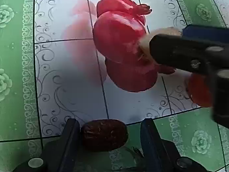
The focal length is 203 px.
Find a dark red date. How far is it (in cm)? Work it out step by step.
Location: (104, 135)
Endpoints: (103, 119), (105, 152)
Apparent span = √((105 - 103)² + (152 - 119)²) = 33 px
Real span ≈ 2.0 cm
Distance from the camera = focal length · real span / apparent span = 203 · 2.0 / 33 = 12.3 cm
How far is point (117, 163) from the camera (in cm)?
12.6
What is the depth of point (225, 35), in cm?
11.7
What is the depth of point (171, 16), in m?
0.19
